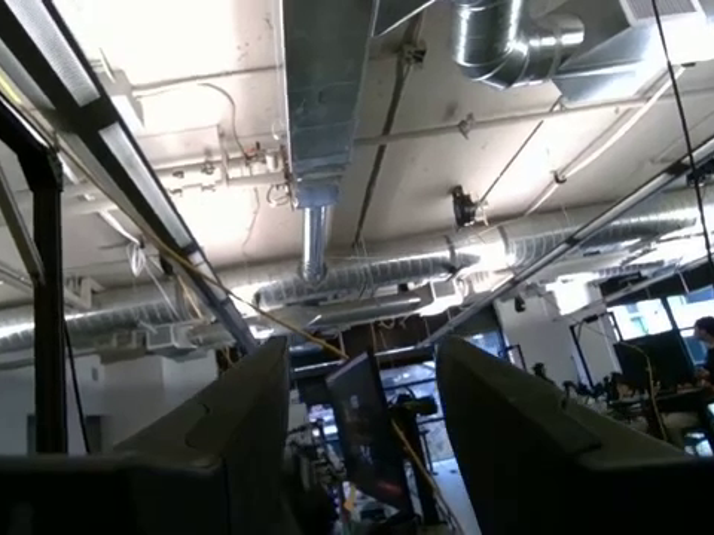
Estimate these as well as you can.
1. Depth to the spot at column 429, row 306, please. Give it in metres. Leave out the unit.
6.01
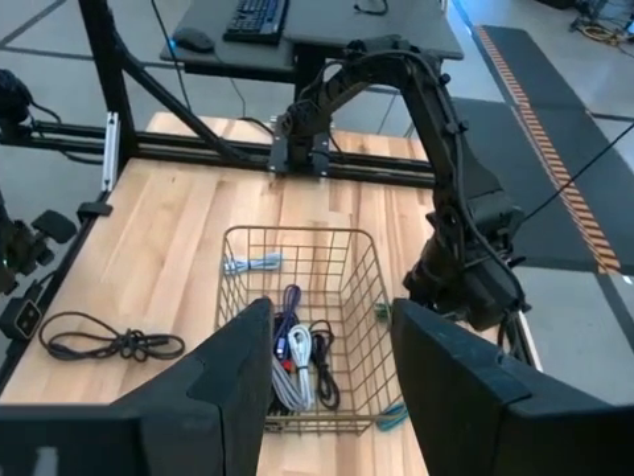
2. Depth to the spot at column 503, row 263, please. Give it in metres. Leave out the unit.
0.48
